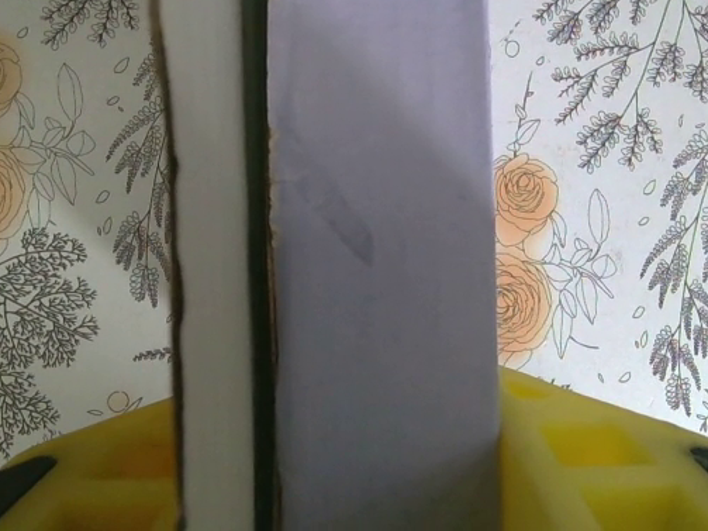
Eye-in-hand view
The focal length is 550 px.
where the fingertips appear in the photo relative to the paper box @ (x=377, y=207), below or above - below
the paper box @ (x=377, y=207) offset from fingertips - right 0.0 cm, up 4.2 cm, back 1.2 cm
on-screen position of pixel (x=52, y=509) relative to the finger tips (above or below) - below
